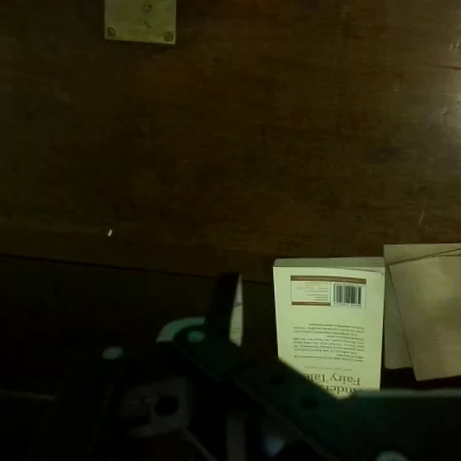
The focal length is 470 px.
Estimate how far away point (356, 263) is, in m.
0.539
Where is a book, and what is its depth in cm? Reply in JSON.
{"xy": [331, 319], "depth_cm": 54.7}
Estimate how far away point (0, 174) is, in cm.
56.6
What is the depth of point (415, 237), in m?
0.534
